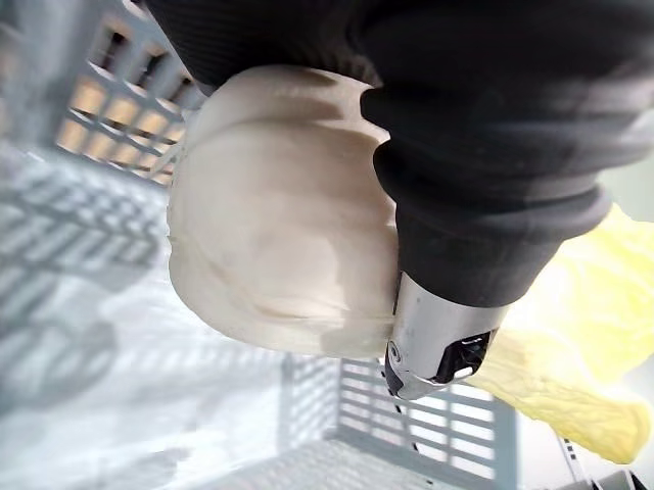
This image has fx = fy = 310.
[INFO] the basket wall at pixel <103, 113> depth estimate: 174 mm.
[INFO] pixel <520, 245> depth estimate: 65 mm.
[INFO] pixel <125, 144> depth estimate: 204 mm.
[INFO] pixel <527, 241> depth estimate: 64 mm.
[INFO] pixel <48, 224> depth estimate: 194 mm.
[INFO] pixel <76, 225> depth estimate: 205 mm.
